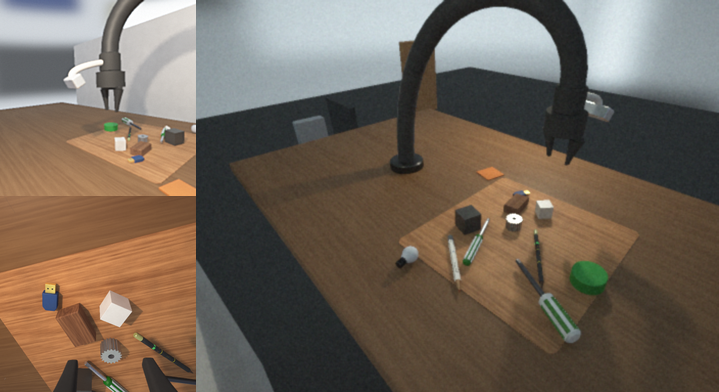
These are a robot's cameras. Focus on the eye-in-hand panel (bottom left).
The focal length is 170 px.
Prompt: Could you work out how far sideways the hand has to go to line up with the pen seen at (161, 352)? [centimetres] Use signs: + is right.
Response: +9.5

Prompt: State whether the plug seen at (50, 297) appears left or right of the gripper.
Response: left

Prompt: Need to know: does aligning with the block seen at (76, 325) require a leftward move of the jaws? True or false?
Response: true

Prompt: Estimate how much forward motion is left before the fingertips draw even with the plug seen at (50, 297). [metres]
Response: 0.104

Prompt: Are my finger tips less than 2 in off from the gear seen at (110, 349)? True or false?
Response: false

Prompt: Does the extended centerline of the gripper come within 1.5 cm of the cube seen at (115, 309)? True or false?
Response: false

